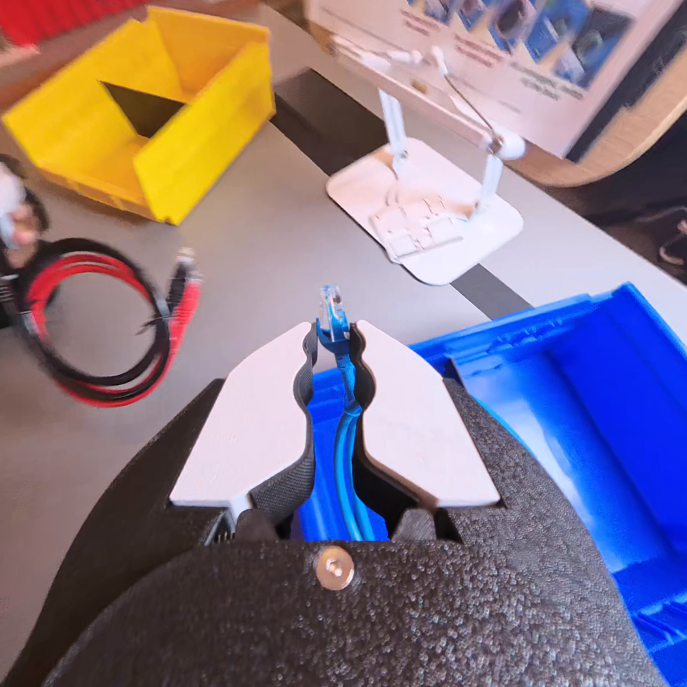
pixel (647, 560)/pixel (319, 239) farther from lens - pixel (319, 239)
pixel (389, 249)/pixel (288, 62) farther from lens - pixel (288, 62)
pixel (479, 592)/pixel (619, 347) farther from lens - pixel (619, 347)
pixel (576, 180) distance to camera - 22.7 centimetres
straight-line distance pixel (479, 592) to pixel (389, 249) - 37.8 centimetres
